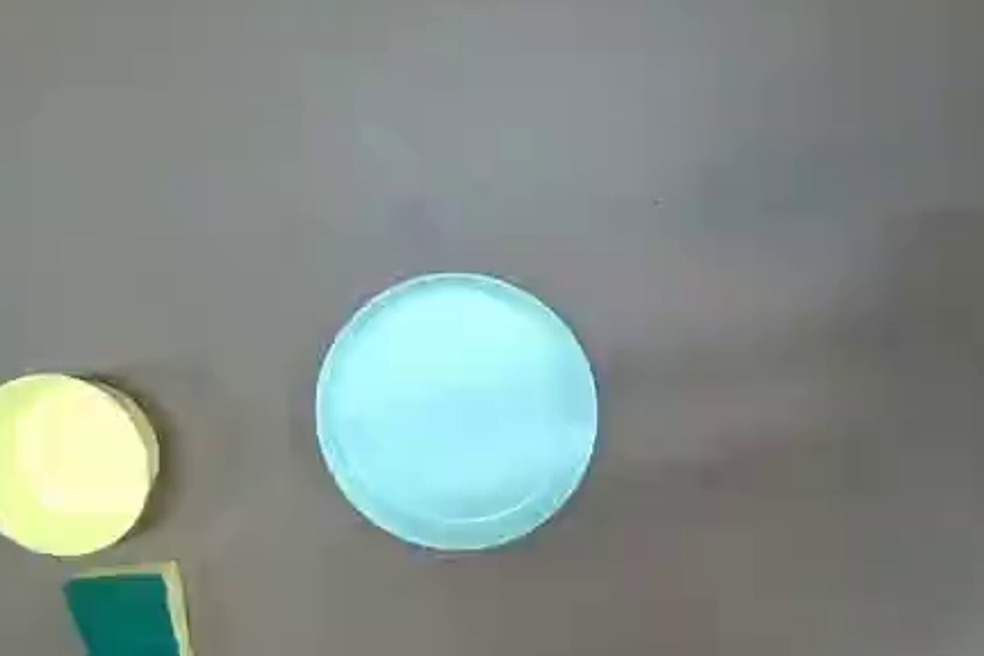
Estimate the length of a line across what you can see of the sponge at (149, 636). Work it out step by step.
Physical size ≈ 7.3 cm
Edge pixels: (87, 648), (188, 630)
Size in the image = √((188 - 87)² + (648 - 630)²) = 103 px
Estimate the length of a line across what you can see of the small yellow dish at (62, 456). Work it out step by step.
Physical size ≈ 11.5 cm
Edge pixels: (36, 549), (78, 379)
Size in the image = √((78 - 36)² + (549 - 379)²) = 175 px
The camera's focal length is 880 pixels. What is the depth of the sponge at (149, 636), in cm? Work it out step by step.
Distance from the camera = focal length × physical size / size in the image = 880 × 7.3 / 103 = 62.4 cm
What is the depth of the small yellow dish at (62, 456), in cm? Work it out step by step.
Distance from the camera = focal length × physical size / size in the image = 880 × 11.5 / 175 = 57.8 cm
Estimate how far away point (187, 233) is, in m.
0.569
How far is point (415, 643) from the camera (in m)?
0.626
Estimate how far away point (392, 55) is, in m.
0.548
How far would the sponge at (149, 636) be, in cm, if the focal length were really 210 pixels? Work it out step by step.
Distance from the camera = focal length × physical size / size in the image = 210 × 7.3 / 103 = 14.9 cm
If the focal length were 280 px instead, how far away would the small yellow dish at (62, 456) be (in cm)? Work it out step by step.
Distance from the camera = focal length × physical size / size in the image = 280 × 11.5 / 175 = 18.4 cm
